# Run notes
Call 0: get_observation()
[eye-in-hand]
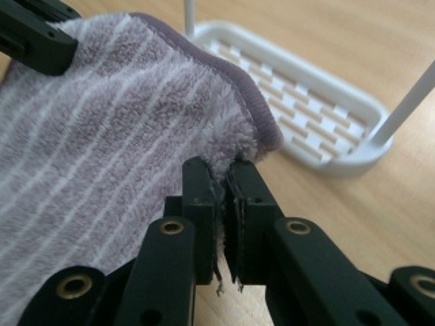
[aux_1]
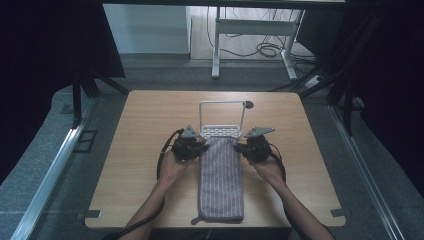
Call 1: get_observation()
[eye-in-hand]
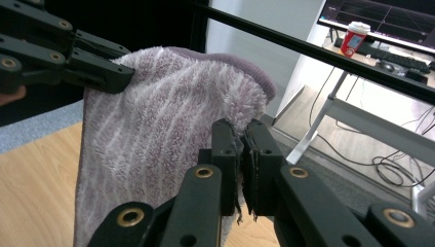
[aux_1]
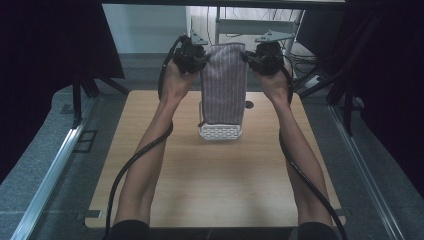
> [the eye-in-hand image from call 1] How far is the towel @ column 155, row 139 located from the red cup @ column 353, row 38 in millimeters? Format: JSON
{"answer_mm": 1096}
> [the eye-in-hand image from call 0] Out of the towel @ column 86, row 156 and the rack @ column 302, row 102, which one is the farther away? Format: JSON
{"answer": "rack"}
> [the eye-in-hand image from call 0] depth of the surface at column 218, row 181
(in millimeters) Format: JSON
{"answer_mm": 95}
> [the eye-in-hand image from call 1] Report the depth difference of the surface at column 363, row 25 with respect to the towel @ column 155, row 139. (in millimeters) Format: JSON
{"answer_mm": 803}
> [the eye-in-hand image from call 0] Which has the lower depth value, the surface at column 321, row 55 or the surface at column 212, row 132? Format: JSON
{"answer": "surface at column 212, row 132"}
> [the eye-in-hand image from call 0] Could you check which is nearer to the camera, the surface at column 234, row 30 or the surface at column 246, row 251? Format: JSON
{"answer": "surface at column 246, row 251"}
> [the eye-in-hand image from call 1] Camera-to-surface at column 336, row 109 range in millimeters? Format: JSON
{"answer_mm": 1494}
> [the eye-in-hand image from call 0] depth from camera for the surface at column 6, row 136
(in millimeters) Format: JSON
{"answer_mm": 157}
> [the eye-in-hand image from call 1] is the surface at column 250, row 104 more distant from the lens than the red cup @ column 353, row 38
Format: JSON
{"answer": false}
